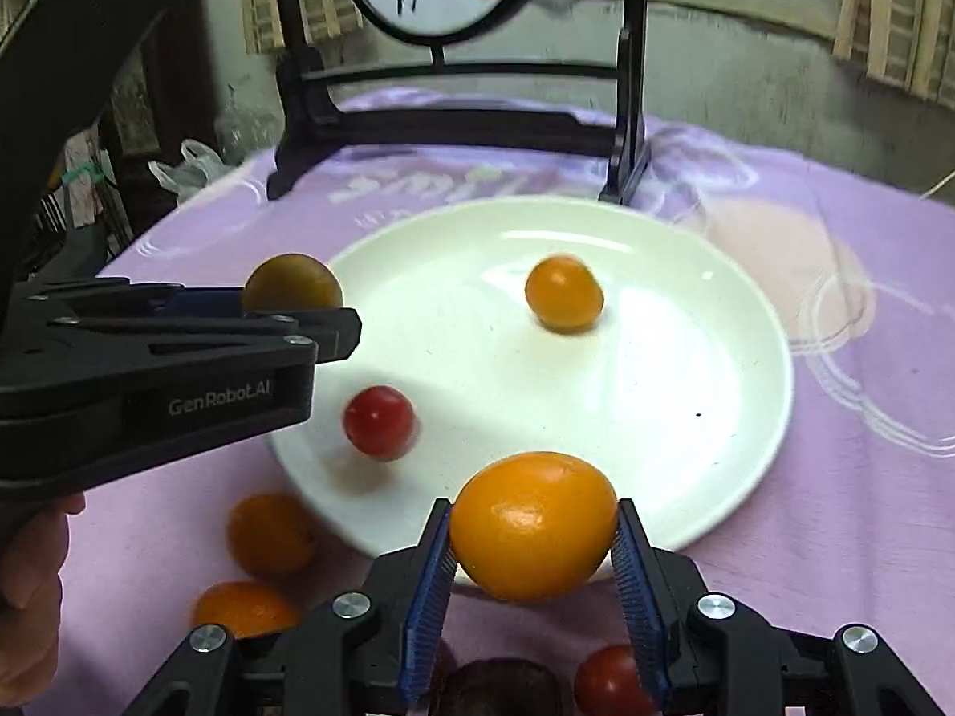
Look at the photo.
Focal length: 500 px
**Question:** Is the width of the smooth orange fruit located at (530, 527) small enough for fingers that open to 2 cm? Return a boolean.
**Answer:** False

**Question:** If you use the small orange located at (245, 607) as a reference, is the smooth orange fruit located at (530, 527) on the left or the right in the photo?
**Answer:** Right

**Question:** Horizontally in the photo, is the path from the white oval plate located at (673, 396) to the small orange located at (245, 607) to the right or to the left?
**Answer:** Left

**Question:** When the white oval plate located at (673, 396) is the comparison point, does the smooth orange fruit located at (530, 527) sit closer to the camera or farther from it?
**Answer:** Closer

